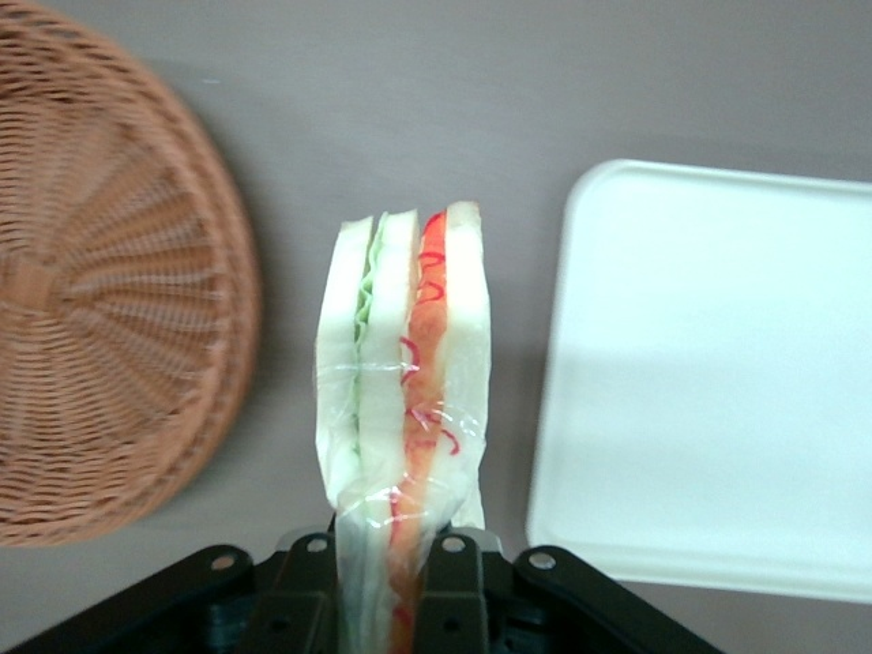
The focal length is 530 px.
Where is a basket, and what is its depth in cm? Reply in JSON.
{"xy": [131, 293], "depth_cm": 31.5}
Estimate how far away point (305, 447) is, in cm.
34.4
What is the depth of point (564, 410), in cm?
33.8
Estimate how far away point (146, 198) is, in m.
0.306
